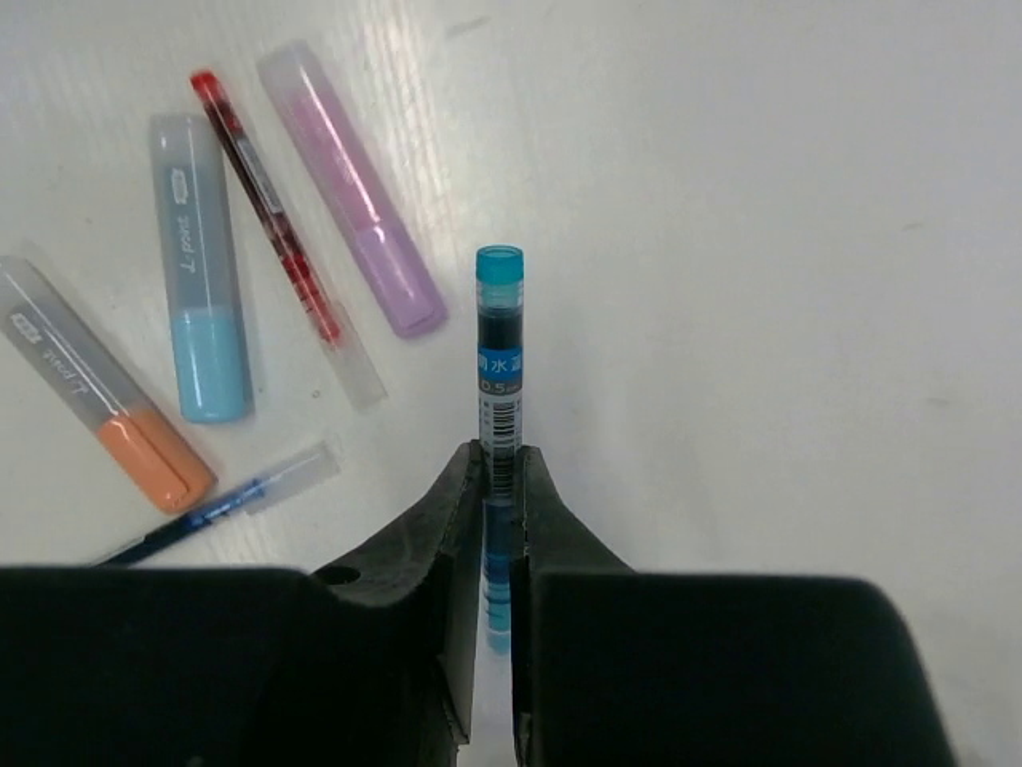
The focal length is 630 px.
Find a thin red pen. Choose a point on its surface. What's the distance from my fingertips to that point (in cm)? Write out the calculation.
Where the fingertips would meet: at (500, 459), depth ~ 14.9 cm
Thin red pen: at (363, 387), depth ~ 26.3 cm
Forward = object depth - fingertip depth = 26.3 - 14.9 = 11.4 cm
Right of the fingertips ~ -6.2 cm
Down from the fingertips ~ -1.6 cm
Distance = sqrt(forward**2 + right**2 + down**2) = sqrt(11.4**2 + (-6.2)**2 + (-1.6)**2) = 13.1 cm
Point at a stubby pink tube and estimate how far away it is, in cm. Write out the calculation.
Position in the image: (304, 96)
Edge pixels: (278, 49), (427, 332)
Apparent size = sqrt((427 - 278)**2 + (332 - 49)**2) = 320 px
True size ~ 12.2 cm
Depth = focal length * true size / apparent size = 630 * 12.2 / 320 = 24.0 cm
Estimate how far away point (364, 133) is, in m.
0.247
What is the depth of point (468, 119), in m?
0.251
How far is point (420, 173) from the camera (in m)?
0.252
